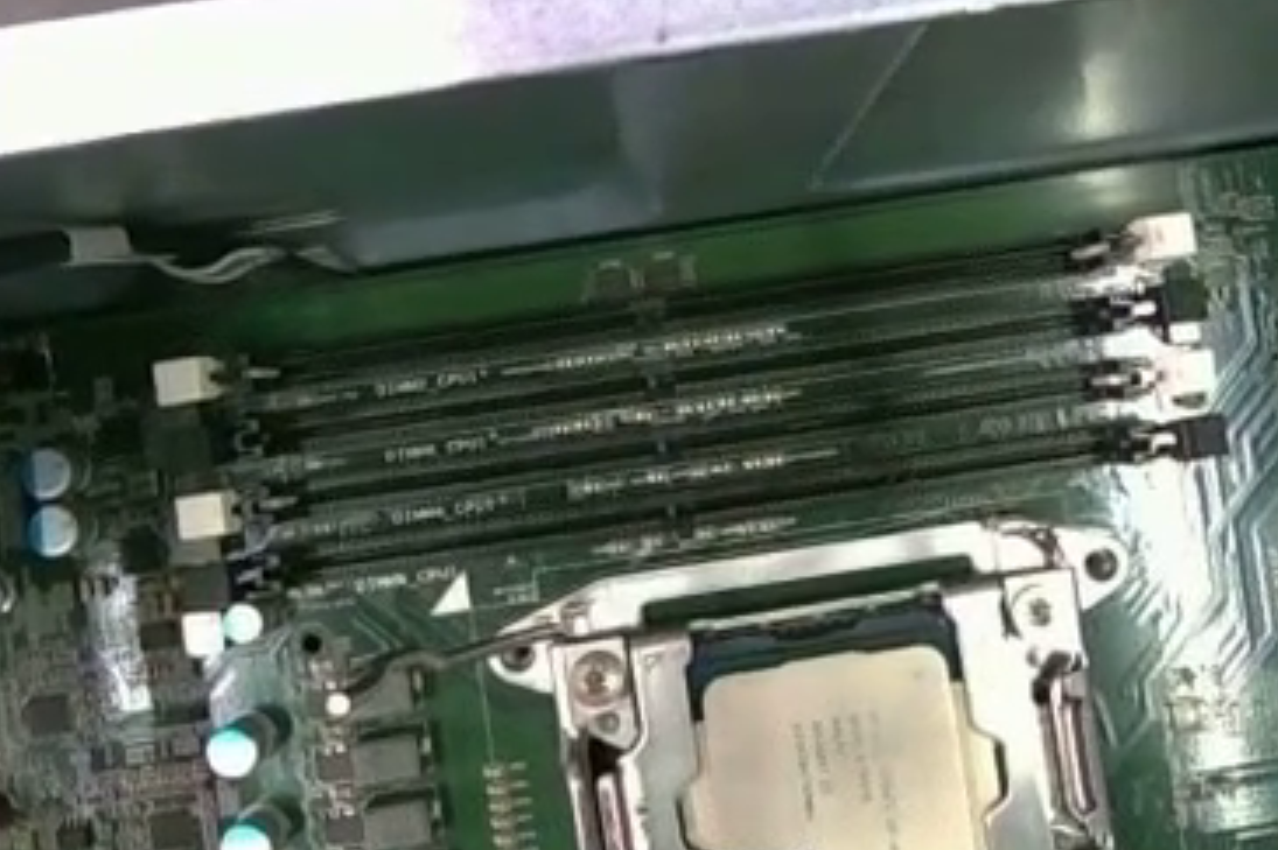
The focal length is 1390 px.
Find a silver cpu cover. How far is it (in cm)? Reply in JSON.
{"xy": [768, 708], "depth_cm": 21.2}
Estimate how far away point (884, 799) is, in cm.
21.2
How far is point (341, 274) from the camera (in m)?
0.220
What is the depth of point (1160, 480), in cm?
22.3
